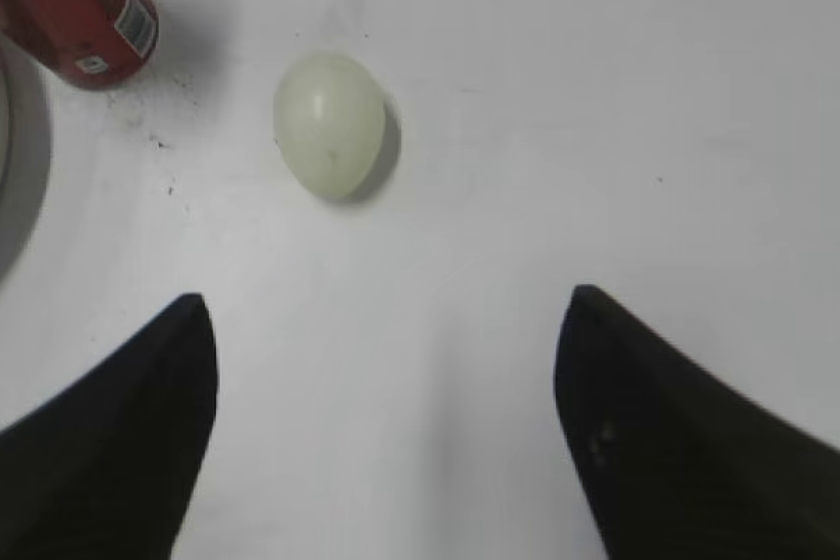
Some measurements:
Looking at this frame, should the TCP go left to align with the egg? (yes/no)
yes
What's the depth of the egg in this frame? (in centimeters) Round it.
26 centimeters
